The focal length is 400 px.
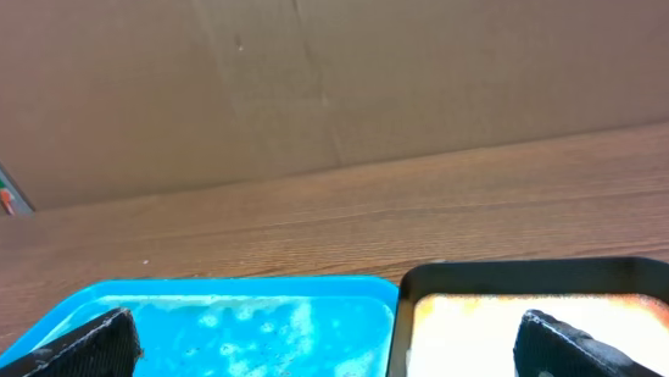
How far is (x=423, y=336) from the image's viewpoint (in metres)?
0.30

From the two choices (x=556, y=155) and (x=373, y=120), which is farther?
(x=373, y=120)

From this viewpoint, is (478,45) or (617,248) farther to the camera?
(478,45)

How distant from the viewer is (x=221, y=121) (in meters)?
0.66

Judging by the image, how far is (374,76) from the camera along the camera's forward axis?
0.58m

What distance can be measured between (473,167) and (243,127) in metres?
0.37

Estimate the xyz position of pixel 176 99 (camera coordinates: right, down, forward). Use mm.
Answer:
(-268, -150, 657)

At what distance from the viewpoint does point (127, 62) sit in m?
0.64

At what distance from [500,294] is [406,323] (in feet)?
0.26

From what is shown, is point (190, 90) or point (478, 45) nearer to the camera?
point (478, 45)

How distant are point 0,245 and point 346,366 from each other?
2.540ft

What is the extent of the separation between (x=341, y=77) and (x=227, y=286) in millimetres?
340

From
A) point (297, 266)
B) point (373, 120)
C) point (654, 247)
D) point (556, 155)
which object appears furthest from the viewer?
point (373, 120)

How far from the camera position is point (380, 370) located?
294mm

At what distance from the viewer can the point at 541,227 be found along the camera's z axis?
1.315 ft

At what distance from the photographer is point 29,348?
1.356ft

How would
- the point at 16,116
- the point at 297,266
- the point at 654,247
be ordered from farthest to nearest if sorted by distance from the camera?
the point at 16,116 > the point at 297,266 > the point at 654,247

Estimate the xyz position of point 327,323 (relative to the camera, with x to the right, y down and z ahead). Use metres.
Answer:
(-0.007, 0.119, 0.349)

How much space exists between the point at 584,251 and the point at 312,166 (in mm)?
419

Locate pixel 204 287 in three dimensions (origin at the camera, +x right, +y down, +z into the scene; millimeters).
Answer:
(-144, 108, 431)

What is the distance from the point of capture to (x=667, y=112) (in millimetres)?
531

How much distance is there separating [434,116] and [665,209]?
297 millimetres

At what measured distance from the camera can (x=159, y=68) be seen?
2.081 ft
